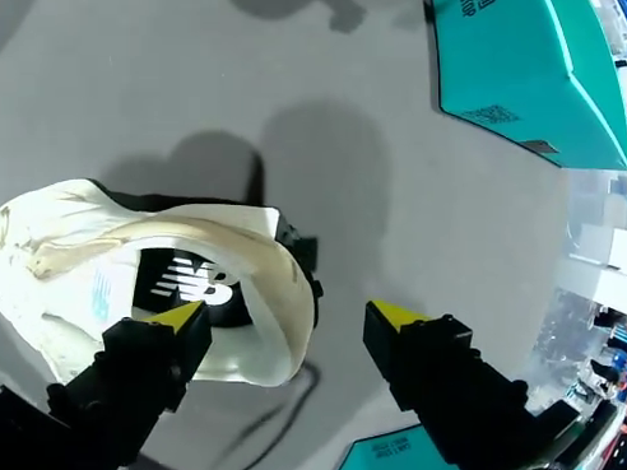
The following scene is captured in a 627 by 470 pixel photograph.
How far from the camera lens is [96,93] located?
0.470ft

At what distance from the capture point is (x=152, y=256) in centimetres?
14.7

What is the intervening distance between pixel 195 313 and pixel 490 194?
0.290 metres

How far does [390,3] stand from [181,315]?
299 millimetres

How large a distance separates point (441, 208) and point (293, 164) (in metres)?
0.143

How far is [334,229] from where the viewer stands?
212 millimetres

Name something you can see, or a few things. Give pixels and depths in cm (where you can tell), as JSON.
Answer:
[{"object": "shoe", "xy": [66, 259]}, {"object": "dark insole", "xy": [180, 283], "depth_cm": 15.4}]

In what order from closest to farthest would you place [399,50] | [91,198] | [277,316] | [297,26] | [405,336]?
[405,336]
[277,316]
[91,198]
[297,26]
[399,50]

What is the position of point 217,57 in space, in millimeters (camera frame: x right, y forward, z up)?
(-71, 164, 134)

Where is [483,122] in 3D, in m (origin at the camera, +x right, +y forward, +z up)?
(0.172, 0.213, 0.104)

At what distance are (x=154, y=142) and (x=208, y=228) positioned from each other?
0.105 m

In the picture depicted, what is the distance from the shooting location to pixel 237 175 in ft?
0.613

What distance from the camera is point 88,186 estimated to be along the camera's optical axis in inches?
5.92

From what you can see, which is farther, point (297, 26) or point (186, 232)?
point (297, 26)

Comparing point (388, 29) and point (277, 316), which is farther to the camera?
point (388, 29)

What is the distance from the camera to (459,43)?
17.0 cm

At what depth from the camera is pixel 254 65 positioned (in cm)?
17.2

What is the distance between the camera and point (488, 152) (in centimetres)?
23.7
